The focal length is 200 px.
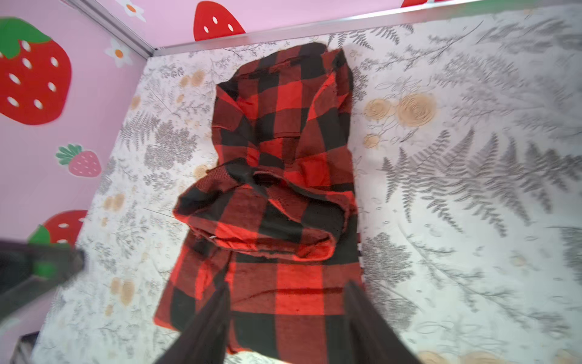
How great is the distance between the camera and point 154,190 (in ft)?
1.338

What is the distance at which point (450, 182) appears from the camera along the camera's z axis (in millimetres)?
206

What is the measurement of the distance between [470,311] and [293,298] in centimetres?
15.6

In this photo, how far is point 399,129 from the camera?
0.785 feet

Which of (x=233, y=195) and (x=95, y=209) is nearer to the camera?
(x=233, y=195)

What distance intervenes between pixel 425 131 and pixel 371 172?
0.231 ft

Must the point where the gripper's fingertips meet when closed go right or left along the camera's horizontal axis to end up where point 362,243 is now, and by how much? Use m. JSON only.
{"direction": "right", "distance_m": 0.084}

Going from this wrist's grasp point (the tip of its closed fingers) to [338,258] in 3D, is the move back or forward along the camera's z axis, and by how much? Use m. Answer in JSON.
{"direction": "forward", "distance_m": 0.082}

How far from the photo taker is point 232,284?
189mm

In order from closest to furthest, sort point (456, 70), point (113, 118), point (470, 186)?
point (470, 186), point (456, 70), point (113, 118)

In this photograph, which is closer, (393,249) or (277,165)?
(393,249)

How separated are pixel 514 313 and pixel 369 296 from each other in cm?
11.2

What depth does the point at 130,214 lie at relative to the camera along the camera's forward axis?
1.386 feet

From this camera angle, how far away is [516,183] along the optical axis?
0.185 metres

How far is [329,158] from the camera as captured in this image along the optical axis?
0.238 m

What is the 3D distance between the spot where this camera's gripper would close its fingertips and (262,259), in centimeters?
10.0

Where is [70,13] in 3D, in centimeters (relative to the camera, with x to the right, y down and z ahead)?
(-49.0, -34.6, 45.8)

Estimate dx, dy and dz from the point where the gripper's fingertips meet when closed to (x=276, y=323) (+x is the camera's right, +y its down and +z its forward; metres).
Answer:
(-0.009, 0.065, 0.078)

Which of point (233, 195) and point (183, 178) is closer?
point (233, 195)

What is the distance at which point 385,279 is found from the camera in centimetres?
21.0

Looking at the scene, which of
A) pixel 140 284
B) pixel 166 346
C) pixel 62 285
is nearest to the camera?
pixel 166 346

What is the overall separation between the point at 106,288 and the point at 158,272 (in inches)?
6.06

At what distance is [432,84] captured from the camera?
0.774 feet

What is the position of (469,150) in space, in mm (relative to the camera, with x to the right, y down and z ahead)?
(183, -25, 206)

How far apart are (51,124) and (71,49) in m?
0.167

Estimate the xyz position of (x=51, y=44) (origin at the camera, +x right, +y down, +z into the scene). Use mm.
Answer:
(-515, -270, 442)

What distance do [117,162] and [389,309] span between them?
2.005 ft
